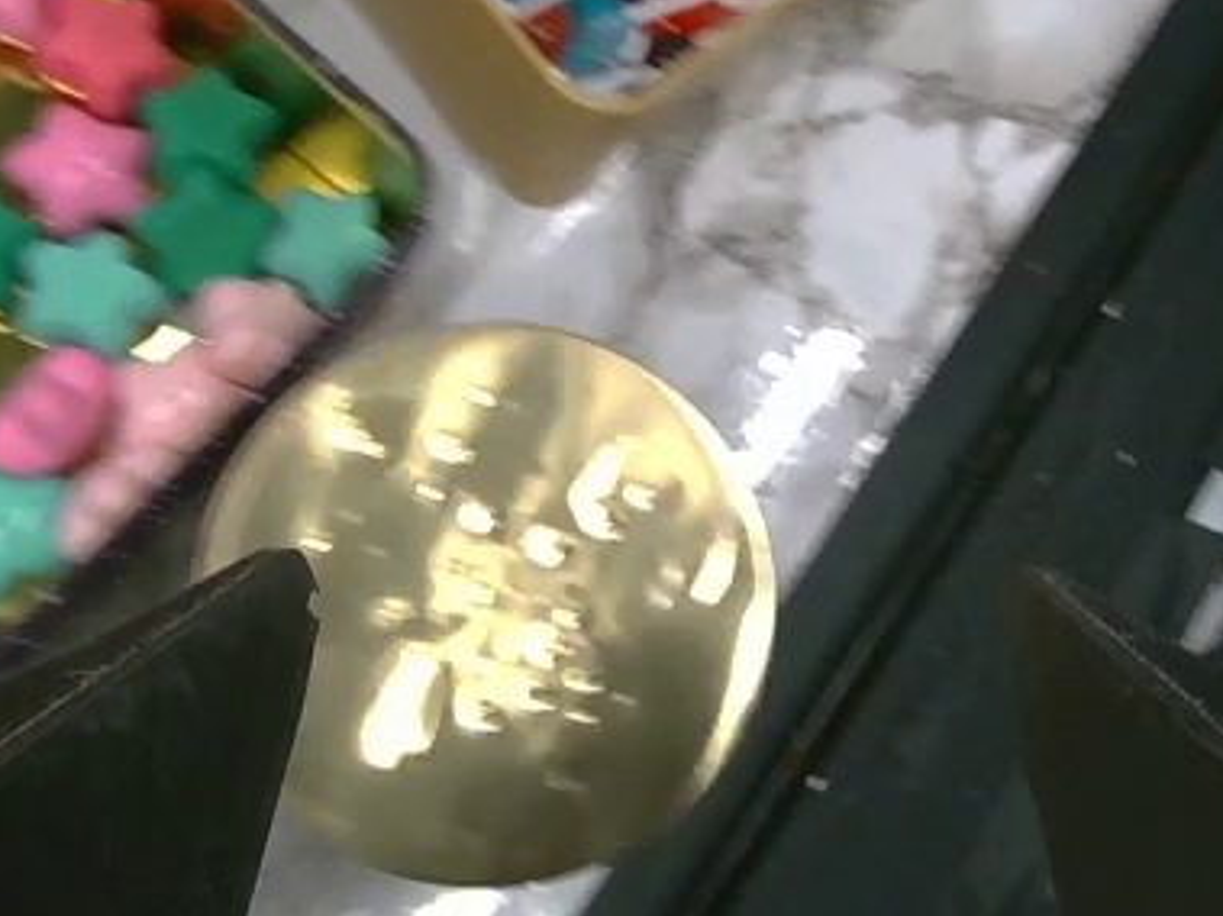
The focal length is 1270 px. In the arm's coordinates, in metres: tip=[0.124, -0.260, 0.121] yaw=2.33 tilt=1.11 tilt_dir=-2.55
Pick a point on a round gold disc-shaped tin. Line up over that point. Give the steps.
Round gold disc-shaped tin: at (524, 527)
Spot straight below the gripper: (575, 625)
Gap right in the image: about -0.007 m
Gap up in the image: about 0.014 m
Image right, in the arm's axes = (cos(yaw), sin(yaw)) = (cos(2.33), sin(2.33)) = (-0.688, 0.725)
Image up, in the arm's axes = (-sin(yaw), cos(yaw)) = (-0.725, -0.688)
Move = gap right * image right + gap up * image up = -0.007 * (-0.688, 0.725) + 0.014 * (-0.725, -0.688) = (-0.005, -0.015) m
Target = tip + move = (0.124, -0.260) + (-0.005, -0.015) = (0.119, -0.275) m
Distance to move = sqrt((-0.005)^2 + (-0.015)^2) = 0.016 m
Lined up before the move (within 0.02 m)? 0.016 < 0.02, so yes
